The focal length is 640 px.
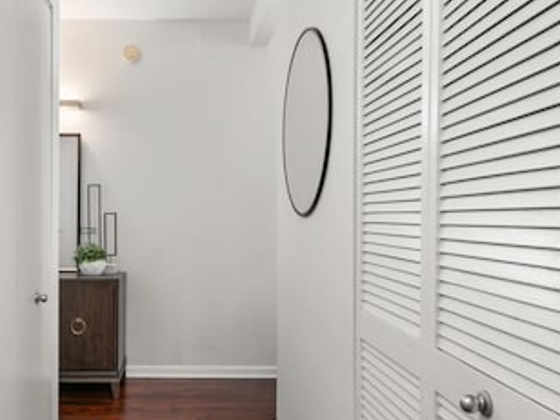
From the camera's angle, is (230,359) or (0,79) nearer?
(0,79)

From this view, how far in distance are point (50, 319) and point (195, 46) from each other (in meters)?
2.69

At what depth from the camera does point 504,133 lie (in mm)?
1131

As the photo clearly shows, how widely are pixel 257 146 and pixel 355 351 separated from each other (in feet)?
9.60

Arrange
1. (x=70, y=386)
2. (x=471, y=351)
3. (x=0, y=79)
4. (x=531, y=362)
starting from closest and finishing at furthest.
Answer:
(x=531, y=362) < (x=471, y=351) < (x=0, y=79) < (x=70, y=386)

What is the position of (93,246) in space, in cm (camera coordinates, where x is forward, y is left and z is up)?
(426, 128, -25)

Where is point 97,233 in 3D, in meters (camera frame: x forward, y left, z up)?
(4.54, 1.34, -0.17)

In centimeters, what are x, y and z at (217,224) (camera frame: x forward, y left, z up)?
(471, 47, -11)

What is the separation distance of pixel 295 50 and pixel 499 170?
192 centimetres

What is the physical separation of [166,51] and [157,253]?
1475mm

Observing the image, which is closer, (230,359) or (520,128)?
(520,128)

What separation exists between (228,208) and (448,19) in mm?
3423

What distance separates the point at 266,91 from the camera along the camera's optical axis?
4.74 meters

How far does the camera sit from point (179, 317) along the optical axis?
465 cm

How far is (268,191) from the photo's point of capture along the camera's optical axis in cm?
475

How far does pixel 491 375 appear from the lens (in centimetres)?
117

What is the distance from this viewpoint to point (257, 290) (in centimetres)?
475

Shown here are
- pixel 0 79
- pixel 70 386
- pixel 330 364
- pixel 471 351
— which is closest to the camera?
pixel 471 351

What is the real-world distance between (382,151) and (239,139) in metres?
3.00

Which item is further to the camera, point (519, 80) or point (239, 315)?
point (239, 315)

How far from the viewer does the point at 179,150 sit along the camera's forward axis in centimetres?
465

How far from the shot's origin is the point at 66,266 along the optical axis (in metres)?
4.47

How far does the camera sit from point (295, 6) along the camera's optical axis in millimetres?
2982
